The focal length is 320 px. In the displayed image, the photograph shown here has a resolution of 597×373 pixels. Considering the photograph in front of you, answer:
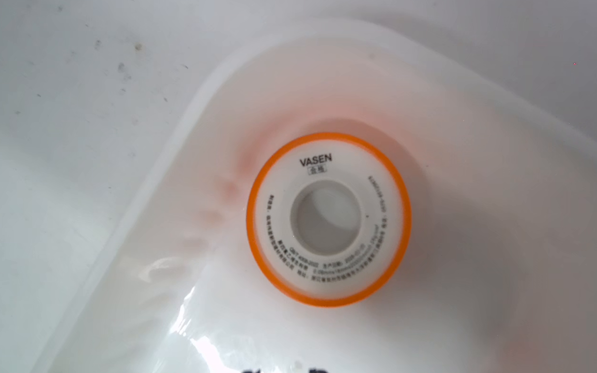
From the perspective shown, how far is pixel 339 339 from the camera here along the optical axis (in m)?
0.145

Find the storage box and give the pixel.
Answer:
[164,181]

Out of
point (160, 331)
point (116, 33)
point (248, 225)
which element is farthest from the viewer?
point (116, 33)

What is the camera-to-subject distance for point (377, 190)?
130mm

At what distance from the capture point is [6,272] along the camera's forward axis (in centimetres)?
16.6

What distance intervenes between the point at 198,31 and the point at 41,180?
4.60 inches

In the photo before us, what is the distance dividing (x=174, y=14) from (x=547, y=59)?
0.592ft

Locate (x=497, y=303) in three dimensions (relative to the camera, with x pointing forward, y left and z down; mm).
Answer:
(140, -85, 47)

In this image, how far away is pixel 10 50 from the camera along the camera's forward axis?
0.179m

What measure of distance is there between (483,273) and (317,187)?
8.0 cm

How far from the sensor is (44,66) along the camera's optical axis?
176mm

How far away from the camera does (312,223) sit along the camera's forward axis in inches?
5.41

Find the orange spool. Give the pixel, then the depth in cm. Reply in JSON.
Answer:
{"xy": [328, 221], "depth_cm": 13.7}

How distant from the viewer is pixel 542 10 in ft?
0.508

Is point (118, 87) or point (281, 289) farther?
point (118, 87)

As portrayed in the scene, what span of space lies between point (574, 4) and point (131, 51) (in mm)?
213

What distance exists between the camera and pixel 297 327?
0.483 ft

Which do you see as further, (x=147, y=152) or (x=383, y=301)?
(x=147, y=152)

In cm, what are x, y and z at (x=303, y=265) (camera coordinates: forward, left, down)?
(12.9, -0.2, 3.0)
